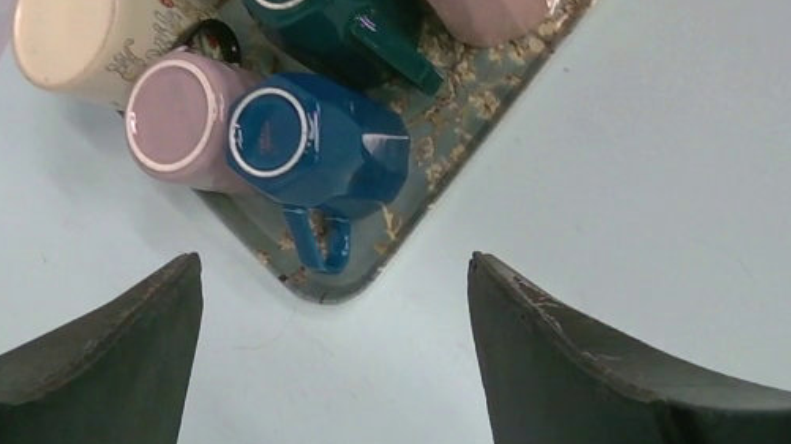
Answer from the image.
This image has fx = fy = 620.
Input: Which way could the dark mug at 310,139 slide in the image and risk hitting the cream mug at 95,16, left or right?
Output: left
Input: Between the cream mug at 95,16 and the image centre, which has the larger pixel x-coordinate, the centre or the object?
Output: the centre
